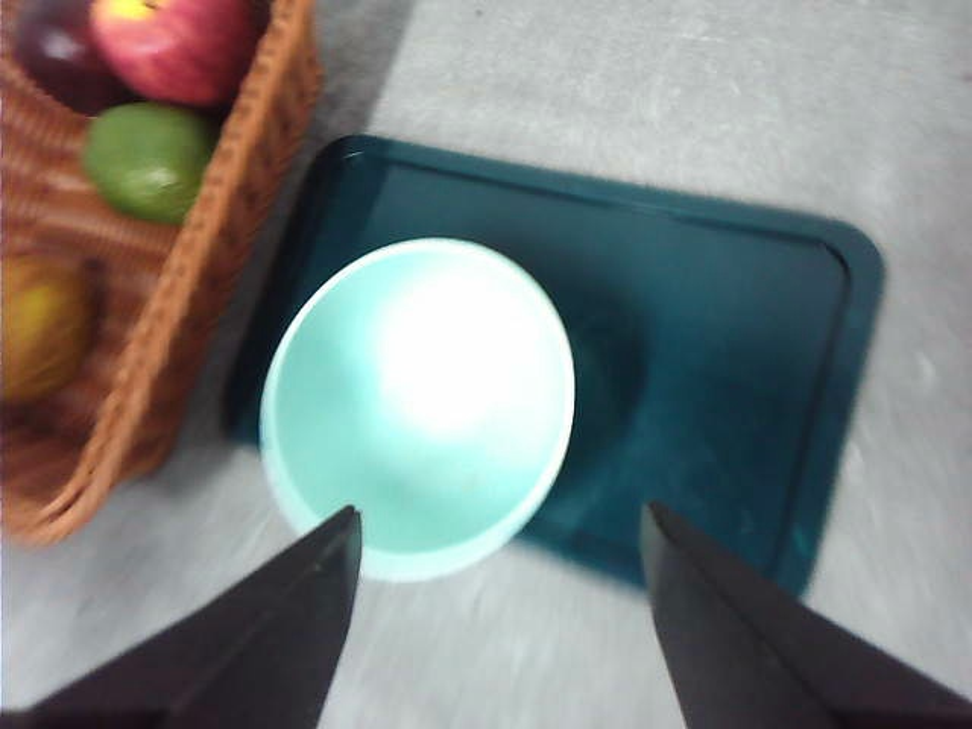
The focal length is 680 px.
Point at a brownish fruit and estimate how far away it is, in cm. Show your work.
Position in the image: (38, 324)
Endpoints: (47, 396), (49, 259)
Size in pixels = sqrt((49 - 47)^2 + (396 - 259)^2) = 137 px
Real size: about 6.6 cm
Distance from the camera = focal length * real size / size in pixels = 680 * 6.6 / 137 = 32.8 cm
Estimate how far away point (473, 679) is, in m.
0.279
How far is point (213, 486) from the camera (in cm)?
33.0
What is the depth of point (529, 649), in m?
0.276
